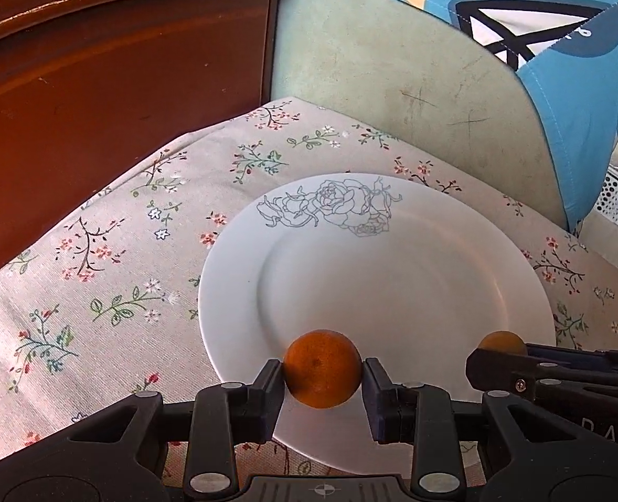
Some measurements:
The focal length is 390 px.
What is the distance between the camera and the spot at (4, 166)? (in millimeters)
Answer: 189 millimeters
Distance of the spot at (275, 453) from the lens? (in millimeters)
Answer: 156 millimeters
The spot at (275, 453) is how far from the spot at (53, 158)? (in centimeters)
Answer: 23.0 centimeters
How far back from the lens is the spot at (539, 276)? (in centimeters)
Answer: 24.0 centimeters
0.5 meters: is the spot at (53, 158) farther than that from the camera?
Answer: No
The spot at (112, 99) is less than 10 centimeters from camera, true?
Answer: No
